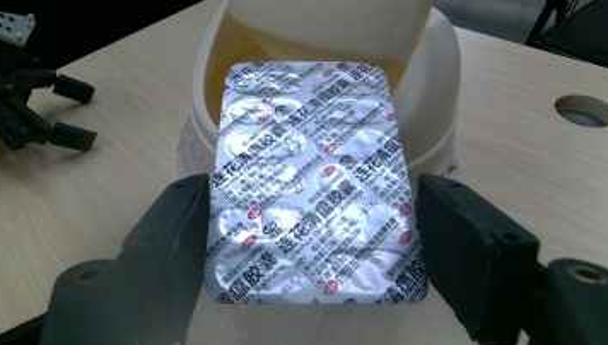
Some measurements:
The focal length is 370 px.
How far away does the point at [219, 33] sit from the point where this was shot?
It's 18.5 cm away.

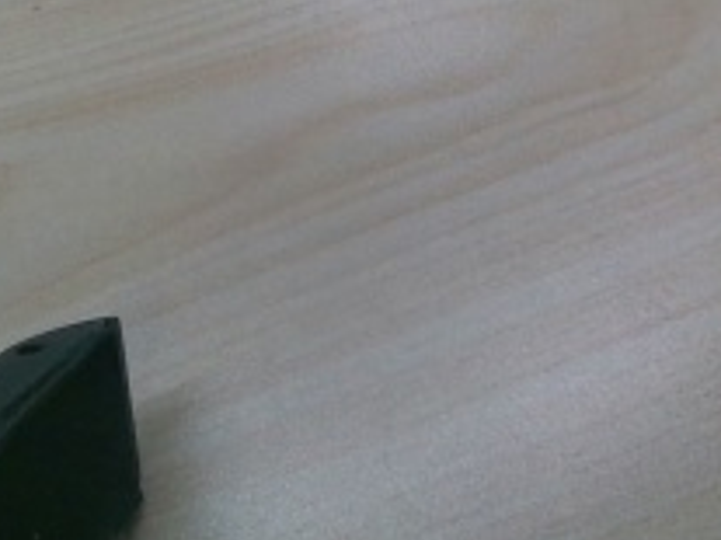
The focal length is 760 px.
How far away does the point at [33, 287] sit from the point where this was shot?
It's 11.9 cm away.

